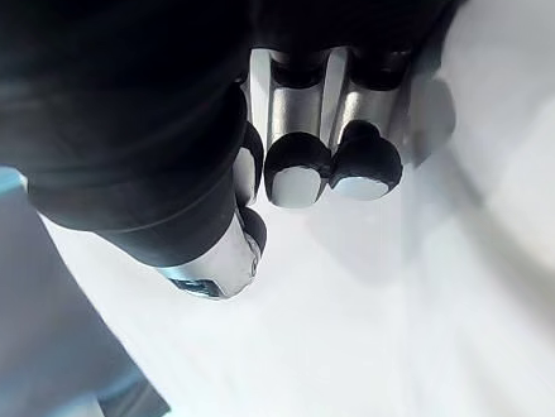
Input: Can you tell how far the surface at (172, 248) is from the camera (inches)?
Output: Roughly 2.9 inches.
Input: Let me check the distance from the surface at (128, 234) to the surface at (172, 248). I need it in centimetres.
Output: Best guess: 1.0 centimetres.
